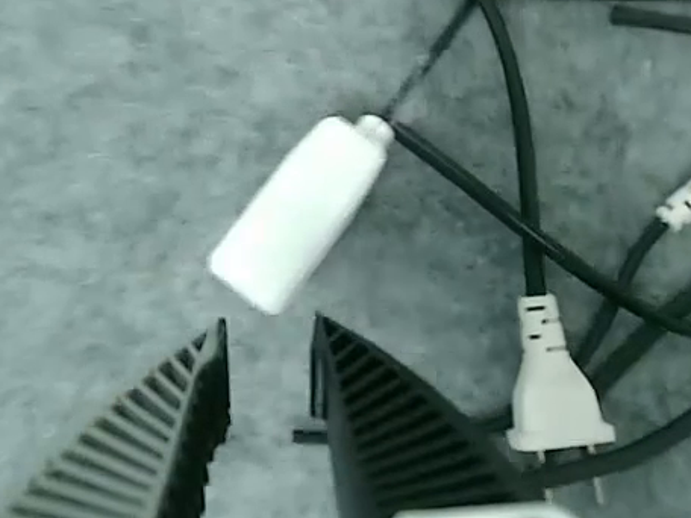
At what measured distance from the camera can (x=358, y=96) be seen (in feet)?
0.546

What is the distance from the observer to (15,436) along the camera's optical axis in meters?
0.162

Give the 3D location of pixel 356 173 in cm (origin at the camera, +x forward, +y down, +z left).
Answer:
(14.4, -1.8, -0.2)

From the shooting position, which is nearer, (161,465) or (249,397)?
(161,465)

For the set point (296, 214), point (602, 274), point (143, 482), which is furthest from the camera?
point (602, 274)

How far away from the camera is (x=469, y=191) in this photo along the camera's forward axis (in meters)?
0.167

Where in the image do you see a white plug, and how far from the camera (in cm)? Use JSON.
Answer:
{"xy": [555, 394], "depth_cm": 16.1}

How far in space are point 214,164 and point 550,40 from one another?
0.286 feet

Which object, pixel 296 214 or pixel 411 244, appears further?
pixel 411 244

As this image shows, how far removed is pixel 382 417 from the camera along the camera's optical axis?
0.314ft

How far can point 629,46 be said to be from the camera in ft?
0.562

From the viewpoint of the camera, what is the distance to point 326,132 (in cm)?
14.4

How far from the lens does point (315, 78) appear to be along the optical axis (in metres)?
0.166

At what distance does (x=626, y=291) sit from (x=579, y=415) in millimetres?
31

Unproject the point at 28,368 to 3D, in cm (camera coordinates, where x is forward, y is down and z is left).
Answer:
(16.2, 2.6, 7.6)

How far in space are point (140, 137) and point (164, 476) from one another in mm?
101

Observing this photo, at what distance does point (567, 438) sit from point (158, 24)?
13.5 cm

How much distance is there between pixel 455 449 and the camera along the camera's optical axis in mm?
91
